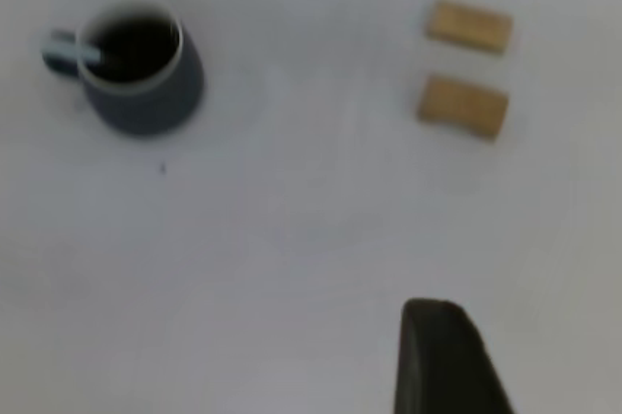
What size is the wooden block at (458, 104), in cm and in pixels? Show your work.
Physical size ≈ 5.8 cm
Endpoints: (423, 95), (503, 117)
Size in pixels = √((503 - 423)² + (117 - 95)²) = 83 px
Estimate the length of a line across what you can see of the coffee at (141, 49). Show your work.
Physical size ≈ 5.8 cm
Endpoints: (101, 49), (175, 49)
Size in pixels = 175 - 101 = 74 px
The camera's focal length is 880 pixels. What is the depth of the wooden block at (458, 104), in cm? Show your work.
Depth = focal length · physical size / size in pixels = 880 · 5.8 / 83 = 61.5 cm
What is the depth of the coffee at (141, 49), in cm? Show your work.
Depth = focal length · physical size / size in pixels = 880 · 5.8 / 74 = 69.0 cm
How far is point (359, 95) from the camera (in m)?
0.685
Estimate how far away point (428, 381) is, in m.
0.098
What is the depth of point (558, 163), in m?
0.646
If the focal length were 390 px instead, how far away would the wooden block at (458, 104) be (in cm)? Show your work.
Depth = focal length · physical size / size in pixels = 390 · 5.8 / 83 = 27.3 cm
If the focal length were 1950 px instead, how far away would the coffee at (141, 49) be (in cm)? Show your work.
Depth = focal length · physical size / size in pixels = 1950 · 5.8 / 74 = 152.8 cm
